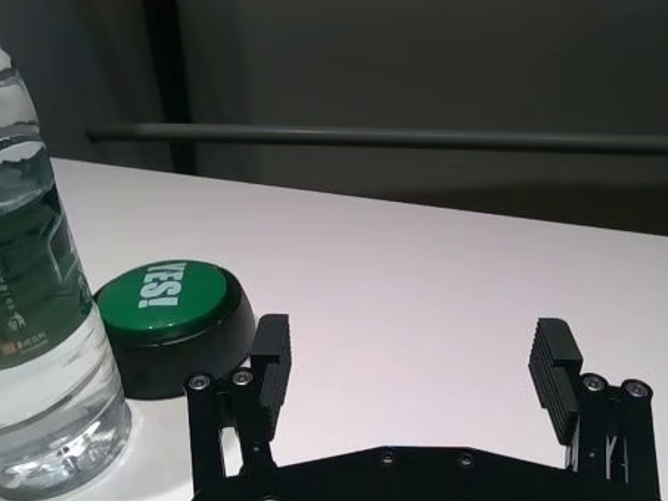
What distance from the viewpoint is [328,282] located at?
1.158 feet

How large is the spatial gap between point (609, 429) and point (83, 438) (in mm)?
189

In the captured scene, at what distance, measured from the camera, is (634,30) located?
0.776 meters

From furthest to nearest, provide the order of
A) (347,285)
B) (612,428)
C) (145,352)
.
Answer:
(347,285)
(145,352)
(612,428)

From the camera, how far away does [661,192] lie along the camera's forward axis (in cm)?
88.2

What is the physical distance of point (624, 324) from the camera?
306mm

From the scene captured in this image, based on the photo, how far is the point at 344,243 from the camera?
1.298 ft

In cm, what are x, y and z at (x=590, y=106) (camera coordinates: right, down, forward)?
(38.3, -21.5, 84.5)

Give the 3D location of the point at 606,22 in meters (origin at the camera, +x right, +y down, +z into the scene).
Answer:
(0.377, -0.315, 0.779)

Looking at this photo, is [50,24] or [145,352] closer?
[145,352]

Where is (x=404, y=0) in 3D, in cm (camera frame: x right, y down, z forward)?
(10.1, -35.5, 82.4)

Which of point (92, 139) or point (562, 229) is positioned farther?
point (92, 139)

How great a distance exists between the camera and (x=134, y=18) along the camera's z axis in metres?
0.912

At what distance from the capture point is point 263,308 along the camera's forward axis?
1.090 feet

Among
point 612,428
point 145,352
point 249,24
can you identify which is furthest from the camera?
point 249,24

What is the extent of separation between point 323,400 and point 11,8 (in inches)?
24.00

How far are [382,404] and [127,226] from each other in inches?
10.17

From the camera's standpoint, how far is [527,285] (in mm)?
340

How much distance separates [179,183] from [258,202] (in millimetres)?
83

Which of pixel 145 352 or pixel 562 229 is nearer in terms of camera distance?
pixel 145 352

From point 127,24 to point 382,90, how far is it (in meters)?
0.395

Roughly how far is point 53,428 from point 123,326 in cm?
5.3

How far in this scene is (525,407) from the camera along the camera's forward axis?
0.257m
